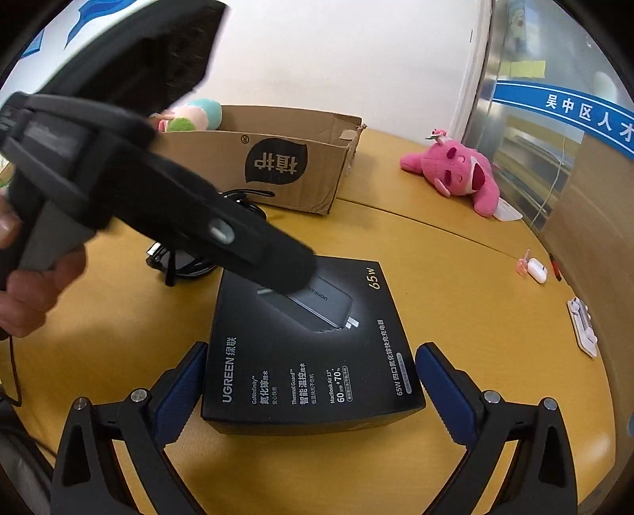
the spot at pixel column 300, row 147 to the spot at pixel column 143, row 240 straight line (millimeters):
187
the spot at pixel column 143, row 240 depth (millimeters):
208
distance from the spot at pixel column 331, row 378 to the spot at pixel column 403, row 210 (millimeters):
293
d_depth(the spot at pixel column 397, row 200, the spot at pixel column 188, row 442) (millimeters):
249
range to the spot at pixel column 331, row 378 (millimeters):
97
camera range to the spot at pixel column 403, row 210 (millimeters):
326
